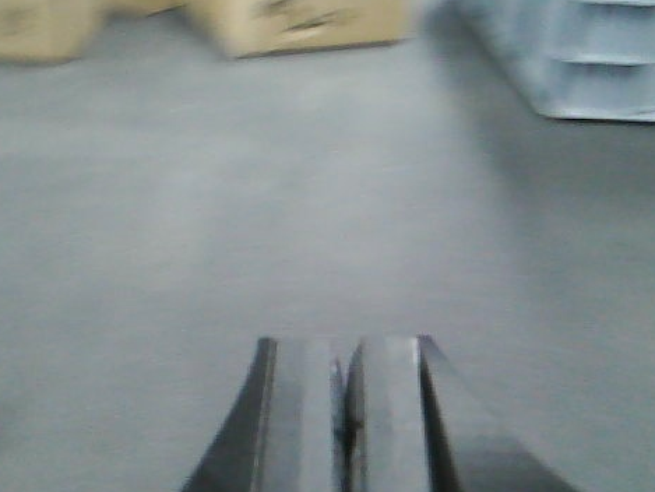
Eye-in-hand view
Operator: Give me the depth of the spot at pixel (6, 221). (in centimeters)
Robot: It's 51.8 centimeters away.
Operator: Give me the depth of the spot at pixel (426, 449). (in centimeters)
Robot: It's 8.5 centimeters away.
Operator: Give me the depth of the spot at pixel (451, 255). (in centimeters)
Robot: It's 51.2 centimeters away.
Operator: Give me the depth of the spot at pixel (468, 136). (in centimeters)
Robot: It's 68.7 centimeters away.
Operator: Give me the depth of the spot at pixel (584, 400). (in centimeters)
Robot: It's 39.7 centimeters away.
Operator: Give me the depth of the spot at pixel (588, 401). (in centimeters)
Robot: It's 39.7 centimeters away.
